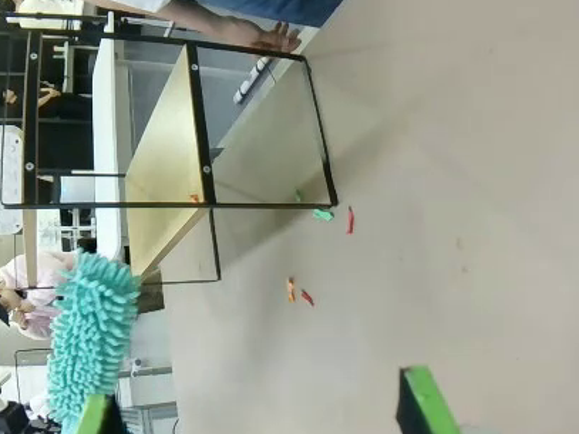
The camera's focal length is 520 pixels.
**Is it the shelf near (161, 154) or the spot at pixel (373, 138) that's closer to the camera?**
The spot at pixel (373, 138).

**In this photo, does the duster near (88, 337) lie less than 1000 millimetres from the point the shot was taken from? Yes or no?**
Yes.

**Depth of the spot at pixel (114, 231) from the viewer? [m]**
2.040 metres.

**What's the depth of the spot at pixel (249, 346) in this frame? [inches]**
31.7 inches.

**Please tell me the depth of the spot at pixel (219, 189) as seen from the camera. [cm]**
90.4 centimetres.

